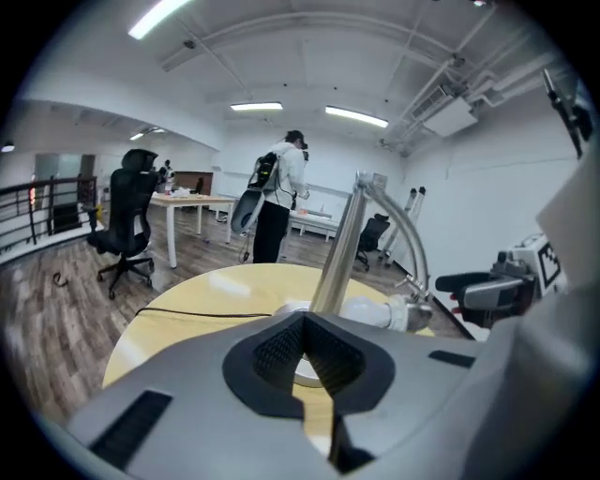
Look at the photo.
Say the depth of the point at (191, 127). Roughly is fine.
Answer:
Around 2.6 metres
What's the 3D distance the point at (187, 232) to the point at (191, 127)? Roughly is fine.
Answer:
Around 3.0 metres
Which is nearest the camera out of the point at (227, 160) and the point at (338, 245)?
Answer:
The point at (338, 245)
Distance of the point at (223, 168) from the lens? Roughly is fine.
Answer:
Around 4.2 metres
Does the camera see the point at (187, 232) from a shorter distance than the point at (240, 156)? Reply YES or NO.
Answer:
YES
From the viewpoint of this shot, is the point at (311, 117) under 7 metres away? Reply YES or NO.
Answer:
YES
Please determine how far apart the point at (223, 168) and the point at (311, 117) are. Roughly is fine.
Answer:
Around 3.3 metres
